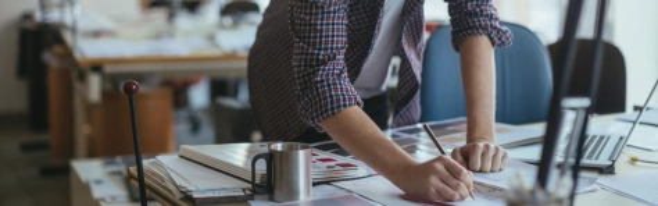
(1) Quick one: depth of the laptop keyboard at <590, 146>? A rough figure will do. Reply in plain English.
Solution: Maybe 329 cm.
